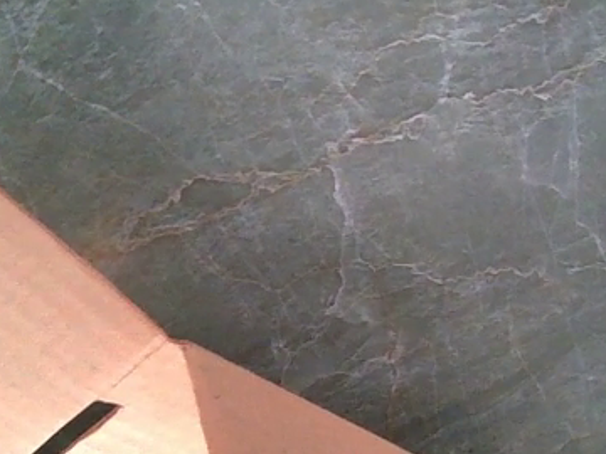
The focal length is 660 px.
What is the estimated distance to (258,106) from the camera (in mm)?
156

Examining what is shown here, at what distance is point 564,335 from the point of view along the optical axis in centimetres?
20.2

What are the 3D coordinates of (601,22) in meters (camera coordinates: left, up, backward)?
(-0.079, 0.054, -0.177)

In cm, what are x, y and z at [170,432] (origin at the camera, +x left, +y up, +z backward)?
(2.2, -3.5, -11.1)

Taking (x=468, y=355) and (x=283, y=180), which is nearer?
(x=283, y=180)

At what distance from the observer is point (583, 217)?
0.19 meters

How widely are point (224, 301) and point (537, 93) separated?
9.9cm

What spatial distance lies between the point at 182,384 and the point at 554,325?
13.6 cm

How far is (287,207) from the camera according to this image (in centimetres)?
16.4

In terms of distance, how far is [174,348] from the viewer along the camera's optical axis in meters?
0.10

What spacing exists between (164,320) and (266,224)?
3.4 cm

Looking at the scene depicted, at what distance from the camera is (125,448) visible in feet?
0.37

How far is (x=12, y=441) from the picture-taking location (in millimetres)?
108

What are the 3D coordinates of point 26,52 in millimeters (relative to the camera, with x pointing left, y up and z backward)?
(56, 35, -139)

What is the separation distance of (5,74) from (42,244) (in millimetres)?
64

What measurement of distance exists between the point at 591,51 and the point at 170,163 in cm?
11.5

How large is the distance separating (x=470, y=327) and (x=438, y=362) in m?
0.01

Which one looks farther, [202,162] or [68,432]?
[202,162]

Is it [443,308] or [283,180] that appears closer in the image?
[283,180]

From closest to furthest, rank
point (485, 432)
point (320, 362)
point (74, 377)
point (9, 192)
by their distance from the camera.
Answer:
point (74, 377), point (9, 192), point (320, 362), point (485, 432)

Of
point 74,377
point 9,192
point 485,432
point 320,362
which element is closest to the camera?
point 74,377

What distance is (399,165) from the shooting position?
170 mm

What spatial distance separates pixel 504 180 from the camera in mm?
181
